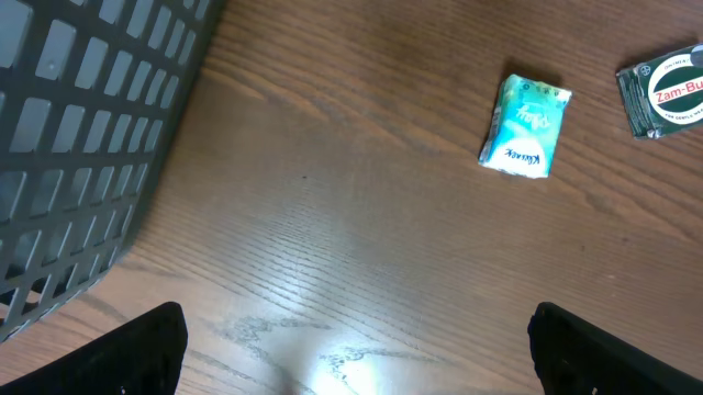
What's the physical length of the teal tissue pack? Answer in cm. 7.5
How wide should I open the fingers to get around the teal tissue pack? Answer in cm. 5.2
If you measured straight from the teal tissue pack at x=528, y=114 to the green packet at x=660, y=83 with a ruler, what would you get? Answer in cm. 11.2
